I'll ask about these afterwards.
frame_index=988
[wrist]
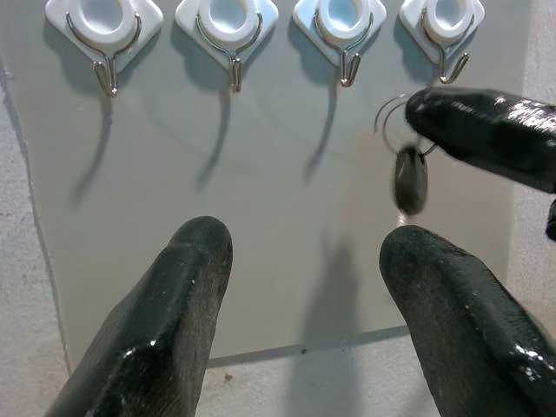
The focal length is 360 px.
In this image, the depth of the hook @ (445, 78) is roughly 216mm.
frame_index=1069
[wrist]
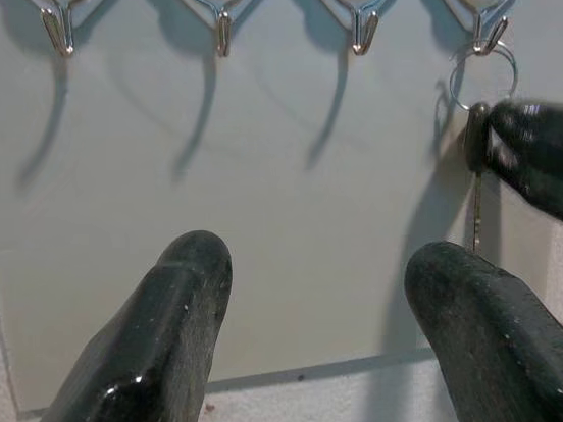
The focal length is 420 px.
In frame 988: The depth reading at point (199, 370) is 74mm.
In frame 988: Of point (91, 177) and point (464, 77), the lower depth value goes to point (91, 177).
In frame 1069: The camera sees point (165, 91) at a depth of 181mm.
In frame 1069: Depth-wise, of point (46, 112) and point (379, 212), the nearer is point (46, 112).
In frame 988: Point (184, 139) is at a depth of 194mm.
